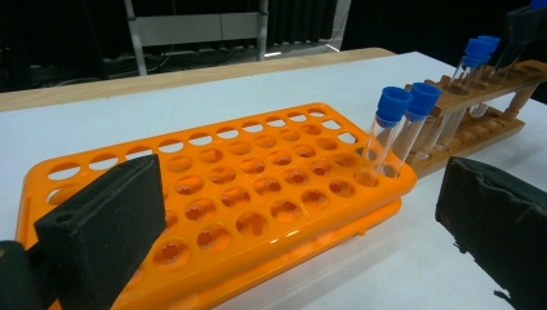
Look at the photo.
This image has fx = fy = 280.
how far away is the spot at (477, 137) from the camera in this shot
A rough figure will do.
13 in.

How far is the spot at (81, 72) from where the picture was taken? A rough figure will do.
58 in.

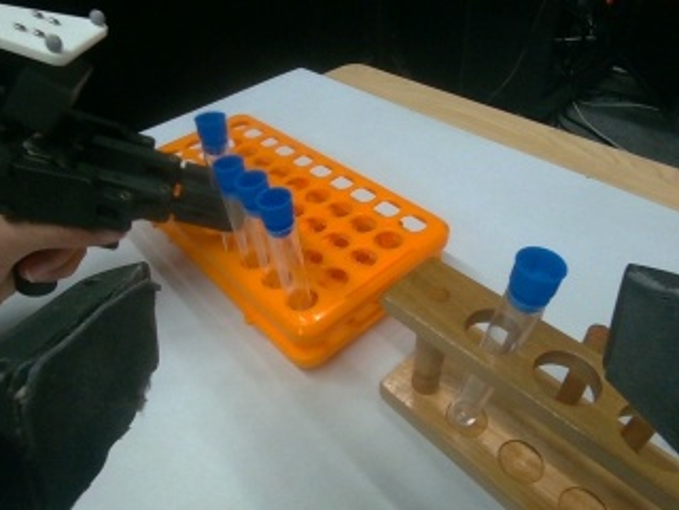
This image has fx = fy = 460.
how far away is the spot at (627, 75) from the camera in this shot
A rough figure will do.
73 in.

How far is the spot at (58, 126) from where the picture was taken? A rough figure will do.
9 in.

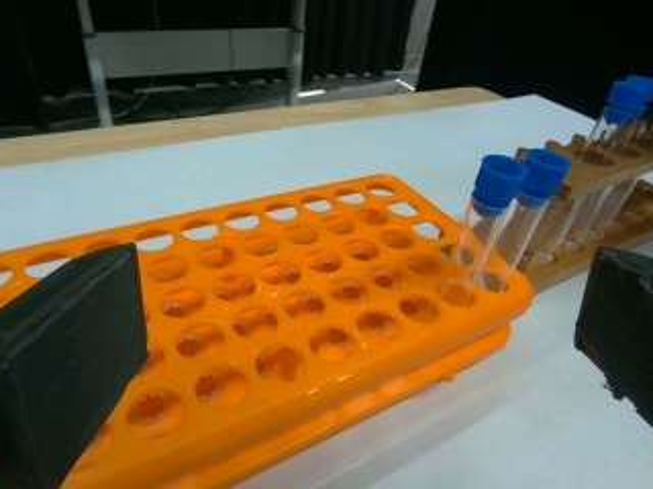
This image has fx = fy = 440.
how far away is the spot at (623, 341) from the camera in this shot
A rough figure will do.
3 in.

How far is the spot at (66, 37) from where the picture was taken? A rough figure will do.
70 in.

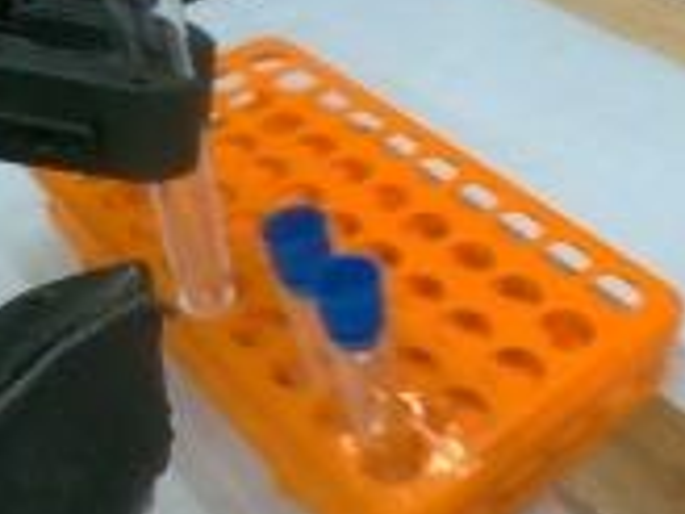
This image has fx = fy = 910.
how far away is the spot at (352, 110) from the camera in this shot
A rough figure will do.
15 in.

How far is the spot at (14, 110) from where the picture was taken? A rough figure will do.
7 in.

